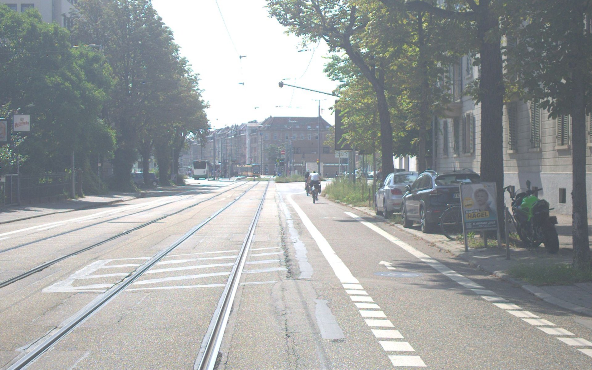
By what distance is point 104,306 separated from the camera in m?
12.1

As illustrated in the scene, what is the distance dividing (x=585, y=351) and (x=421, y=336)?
148 cm

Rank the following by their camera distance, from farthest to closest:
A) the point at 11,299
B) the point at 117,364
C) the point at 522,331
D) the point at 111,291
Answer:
1. the point at 111,291
2. the point at 11,299
3. the point at 522,331
4. the point at 117,364

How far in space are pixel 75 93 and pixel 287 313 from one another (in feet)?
144

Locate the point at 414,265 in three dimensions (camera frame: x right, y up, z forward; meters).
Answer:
(2.04, -1.40, 17.86)

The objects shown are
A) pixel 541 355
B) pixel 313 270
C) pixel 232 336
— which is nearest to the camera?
pixel 541 355

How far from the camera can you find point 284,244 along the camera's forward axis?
21.7 m

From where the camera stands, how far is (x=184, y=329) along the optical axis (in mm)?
10274

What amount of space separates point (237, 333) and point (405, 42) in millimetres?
21083

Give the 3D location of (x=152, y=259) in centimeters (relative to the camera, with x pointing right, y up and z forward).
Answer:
(-243, -134, 1814)

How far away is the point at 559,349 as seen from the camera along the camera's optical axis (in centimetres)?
950

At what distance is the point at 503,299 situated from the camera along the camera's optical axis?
13368 millimetres

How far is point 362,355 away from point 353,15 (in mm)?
29578

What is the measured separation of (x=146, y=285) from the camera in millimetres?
14301

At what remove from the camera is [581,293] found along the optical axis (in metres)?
13.9

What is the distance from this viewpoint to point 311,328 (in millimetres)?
10295

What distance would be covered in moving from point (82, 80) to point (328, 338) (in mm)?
45959

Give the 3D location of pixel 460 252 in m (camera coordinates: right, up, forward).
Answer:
(3.20, -1.36, 20.33)

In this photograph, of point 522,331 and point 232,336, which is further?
point 522,331

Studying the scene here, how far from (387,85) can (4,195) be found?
54.5 feet

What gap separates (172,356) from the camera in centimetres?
882

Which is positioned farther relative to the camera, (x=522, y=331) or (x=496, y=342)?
(x=522, y=331)

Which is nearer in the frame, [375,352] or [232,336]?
[375,352]
